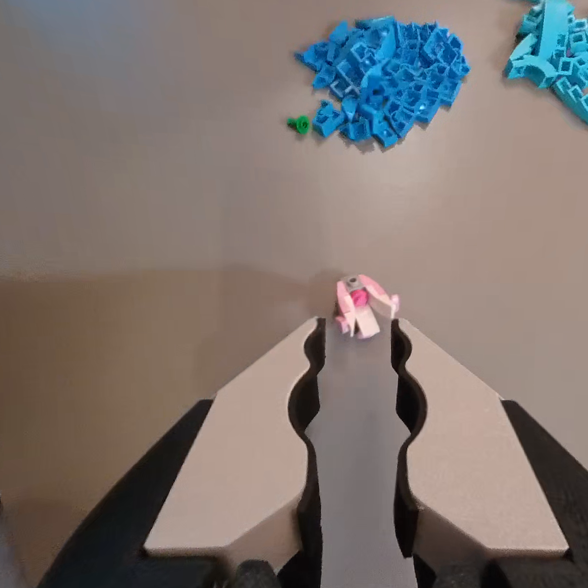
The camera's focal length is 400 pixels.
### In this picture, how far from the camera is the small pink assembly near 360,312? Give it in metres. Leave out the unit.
0.17

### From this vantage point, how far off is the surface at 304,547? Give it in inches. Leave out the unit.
6

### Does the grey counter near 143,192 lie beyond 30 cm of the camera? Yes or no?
no

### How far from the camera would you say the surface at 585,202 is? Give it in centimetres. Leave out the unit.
20

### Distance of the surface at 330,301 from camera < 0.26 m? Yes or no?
yes

